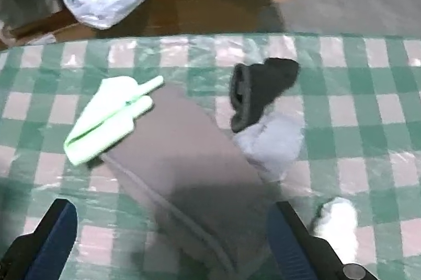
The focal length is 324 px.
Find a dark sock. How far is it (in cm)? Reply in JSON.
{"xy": [257, 94], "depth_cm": 28.1}
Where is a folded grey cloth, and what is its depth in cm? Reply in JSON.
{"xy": [199, 183], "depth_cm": 24.0}
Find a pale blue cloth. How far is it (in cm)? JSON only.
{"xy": [275, 147], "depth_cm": 25.5}
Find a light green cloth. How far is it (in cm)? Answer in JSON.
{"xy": [111, 121], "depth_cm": 28.8}
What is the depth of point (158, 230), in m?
0.275
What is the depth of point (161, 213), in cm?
25.6
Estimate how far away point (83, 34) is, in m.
0.737
